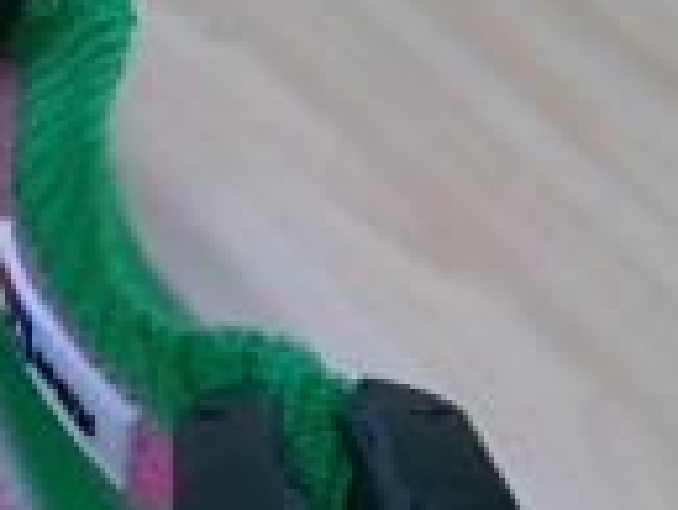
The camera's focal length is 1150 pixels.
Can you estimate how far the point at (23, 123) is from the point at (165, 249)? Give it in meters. Approximately 0.108 meters.
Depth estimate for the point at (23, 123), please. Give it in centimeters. Approximately 16.1 centimeters.
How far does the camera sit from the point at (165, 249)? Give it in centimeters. Approximately 26.8 centimeters.
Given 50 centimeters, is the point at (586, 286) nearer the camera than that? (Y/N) Y.
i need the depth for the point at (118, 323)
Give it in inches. Approximately 5.5 inches.
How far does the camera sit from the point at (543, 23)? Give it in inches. Approximately 13.6 inches.
